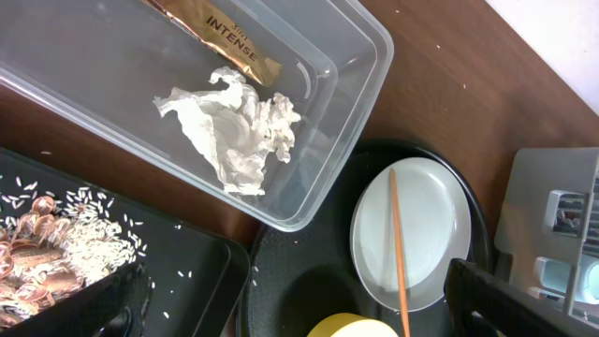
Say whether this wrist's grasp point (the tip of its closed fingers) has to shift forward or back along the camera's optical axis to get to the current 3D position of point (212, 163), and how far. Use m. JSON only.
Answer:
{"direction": "forward", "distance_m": 0.156}

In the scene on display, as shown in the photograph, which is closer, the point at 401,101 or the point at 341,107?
the point at 341,107

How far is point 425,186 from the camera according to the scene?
39.8 centimetres

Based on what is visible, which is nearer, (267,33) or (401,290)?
(267,33)

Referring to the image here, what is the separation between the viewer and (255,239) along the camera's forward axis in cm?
30.7

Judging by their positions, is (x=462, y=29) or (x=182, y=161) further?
(x=462, y=29)

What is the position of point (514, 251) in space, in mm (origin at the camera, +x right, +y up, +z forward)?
(308, -118, 433)

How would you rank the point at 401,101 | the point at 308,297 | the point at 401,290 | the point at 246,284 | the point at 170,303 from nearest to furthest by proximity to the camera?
the point at 170,303 < the point at 246,284 < the point at 308,297 < the point at 401,290 < the point at 401,101

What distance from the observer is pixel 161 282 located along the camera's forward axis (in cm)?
27.1

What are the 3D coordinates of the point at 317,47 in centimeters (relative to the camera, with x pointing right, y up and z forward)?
(1.9, 13.2, 32.7)

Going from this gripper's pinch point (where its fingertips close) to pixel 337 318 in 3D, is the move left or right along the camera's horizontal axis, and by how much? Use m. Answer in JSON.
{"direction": "right", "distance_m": 0.040}

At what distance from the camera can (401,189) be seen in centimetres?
38.3

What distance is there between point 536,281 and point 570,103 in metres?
0.367

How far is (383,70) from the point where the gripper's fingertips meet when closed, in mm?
205

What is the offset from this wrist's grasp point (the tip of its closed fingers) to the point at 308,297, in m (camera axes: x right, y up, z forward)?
(0.010, -0.106, 0.237)

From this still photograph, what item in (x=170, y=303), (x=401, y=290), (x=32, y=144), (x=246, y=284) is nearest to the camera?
(x=32, y=144)

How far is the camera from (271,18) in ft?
1.021

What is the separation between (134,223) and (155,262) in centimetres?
4.0

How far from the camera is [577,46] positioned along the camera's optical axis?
1.553 ft

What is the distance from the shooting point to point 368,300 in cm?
36.4

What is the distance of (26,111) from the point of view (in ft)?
0.775

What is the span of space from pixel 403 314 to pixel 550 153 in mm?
333

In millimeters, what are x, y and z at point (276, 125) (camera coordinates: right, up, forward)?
(-22, 41, 286)

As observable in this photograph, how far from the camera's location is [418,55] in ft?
1.335

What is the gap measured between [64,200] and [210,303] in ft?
0.501

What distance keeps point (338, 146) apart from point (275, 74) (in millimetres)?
111

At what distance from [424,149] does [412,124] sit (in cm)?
4.0
